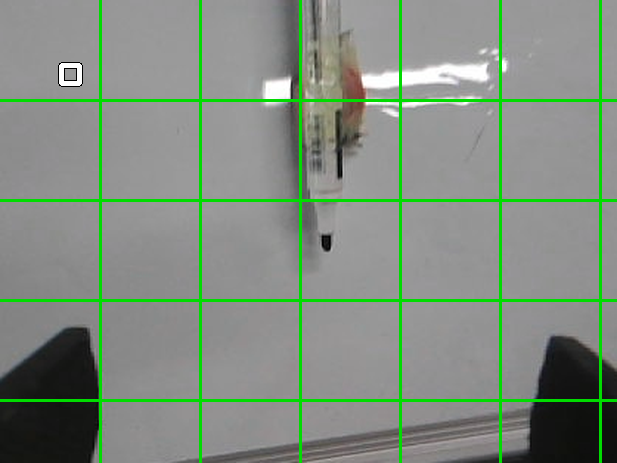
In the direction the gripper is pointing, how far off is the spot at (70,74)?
19.1cm

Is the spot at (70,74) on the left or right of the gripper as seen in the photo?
left

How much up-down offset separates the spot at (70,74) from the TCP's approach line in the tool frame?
up 0.8cm

